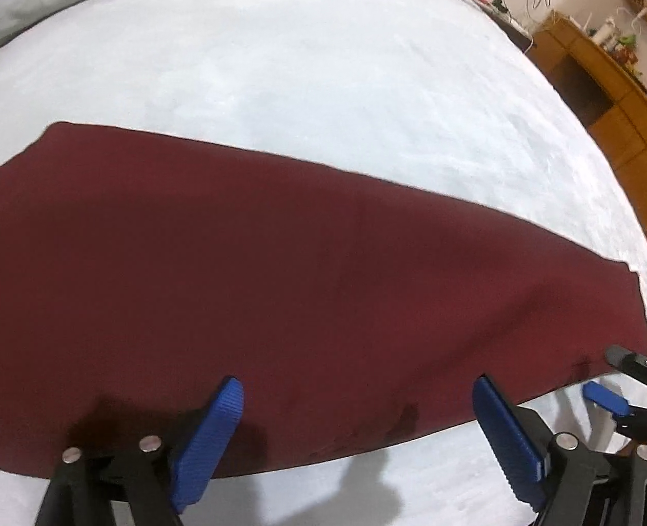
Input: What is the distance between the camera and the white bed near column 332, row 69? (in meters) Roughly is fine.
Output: That's 0.31 m.
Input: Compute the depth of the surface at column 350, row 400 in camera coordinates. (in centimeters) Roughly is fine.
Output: About 15 cm.
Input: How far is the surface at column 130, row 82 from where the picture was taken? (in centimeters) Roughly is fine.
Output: Around 22 cm.
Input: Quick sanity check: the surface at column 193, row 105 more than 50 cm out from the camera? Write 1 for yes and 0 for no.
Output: 0
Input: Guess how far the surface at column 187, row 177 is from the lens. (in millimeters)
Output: Roughly 177 mm.
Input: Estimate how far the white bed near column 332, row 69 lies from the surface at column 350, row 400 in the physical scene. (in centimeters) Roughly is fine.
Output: Estimated: 33 cm.
